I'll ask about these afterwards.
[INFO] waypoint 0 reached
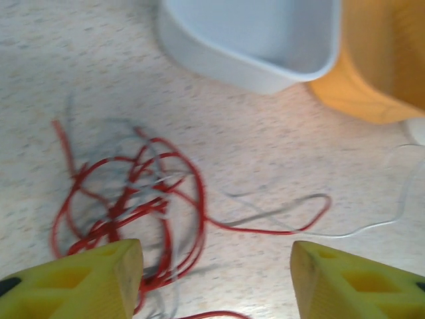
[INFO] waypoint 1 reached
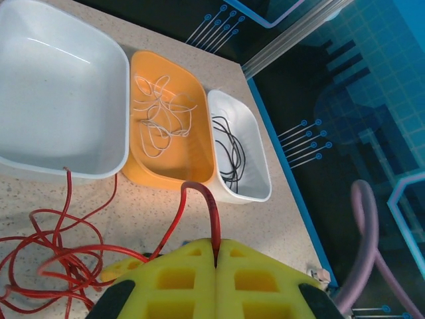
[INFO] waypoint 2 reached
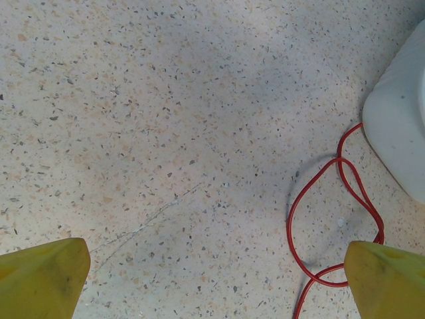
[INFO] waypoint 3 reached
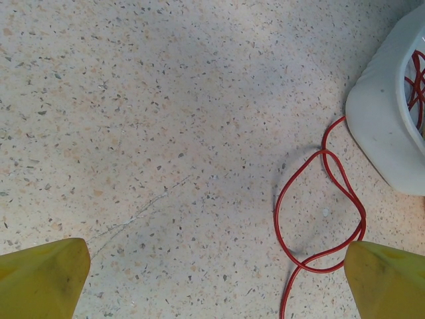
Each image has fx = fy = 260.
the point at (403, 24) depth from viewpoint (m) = 0.293
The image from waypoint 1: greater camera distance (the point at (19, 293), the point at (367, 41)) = point at (367, 41)
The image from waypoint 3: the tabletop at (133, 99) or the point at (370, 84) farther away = point at (370, 84)
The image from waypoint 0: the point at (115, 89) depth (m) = 0.217
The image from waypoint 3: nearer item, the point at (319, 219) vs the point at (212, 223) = point at (212, 223)
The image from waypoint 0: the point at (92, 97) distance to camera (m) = 0.209
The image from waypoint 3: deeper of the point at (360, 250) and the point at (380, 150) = point at (380, 150)
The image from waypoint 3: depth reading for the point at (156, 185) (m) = 0.180
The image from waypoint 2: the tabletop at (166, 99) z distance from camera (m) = 0.186
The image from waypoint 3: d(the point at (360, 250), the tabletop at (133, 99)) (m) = 0.160
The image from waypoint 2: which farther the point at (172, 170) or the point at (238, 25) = point at (238, 25)
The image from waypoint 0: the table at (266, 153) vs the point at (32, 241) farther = table at (266, 153)
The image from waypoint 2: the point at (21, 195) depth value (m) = 0.144
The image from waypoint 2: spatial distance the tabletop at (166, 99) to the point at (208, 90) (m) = 0.035
